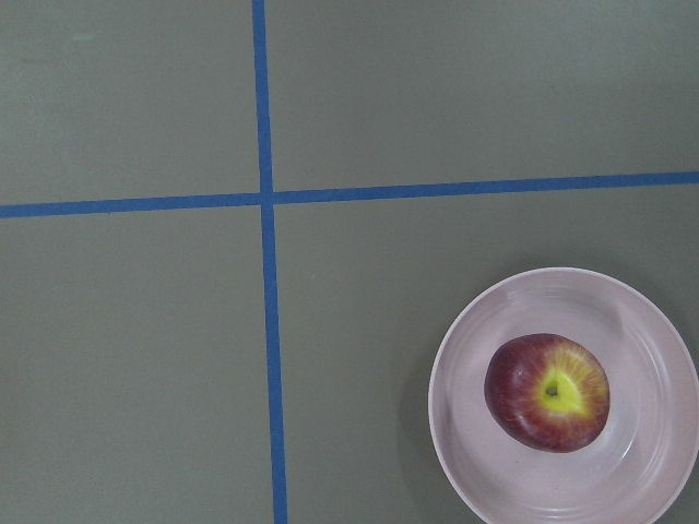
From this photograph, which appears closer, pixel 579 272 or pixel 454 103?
pixel 579 272

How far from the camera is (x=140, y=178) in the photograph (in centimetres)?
40.2

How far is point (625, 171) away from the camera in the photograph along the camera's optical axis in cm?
41.1

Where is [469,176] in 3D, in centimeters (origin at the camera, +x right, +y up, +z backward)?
(9.6, 7.1, -40.8)

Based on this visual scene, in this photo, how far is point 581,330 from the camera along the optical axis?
0.390m

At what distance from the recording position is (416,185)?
1.334 ft

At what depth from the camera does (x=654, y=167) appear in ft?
1.353

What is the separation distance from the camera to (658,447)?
378 millimetres

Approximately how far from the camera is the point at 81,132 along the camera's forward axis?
40.5 cm

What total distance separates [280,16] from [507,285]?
28.5 cm

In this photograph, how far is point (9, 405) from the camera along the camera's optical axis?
0.380 metres

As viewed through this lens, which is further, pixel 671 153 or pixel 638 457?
pixel 671 153

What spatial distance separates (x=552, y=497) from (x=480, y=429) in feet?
0.236

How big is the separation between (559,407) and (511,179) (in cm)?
18.3

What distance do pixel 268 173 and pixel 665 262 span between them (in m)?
0.325

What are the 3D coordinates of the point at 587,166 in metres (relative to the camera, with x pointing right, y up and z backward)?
(0.193, 0.079, -0.411)

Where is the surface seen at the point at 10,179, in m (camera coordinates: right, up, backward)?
(-0.268, 0.067, -0.399)

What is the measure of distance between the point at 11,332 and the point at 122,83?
0.214m

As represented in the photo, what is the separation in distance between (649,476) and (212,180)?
0.401 meters

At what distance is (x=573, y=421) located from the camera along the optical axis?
314mm

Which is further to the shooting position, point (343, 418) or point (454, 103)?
point (454, 103)
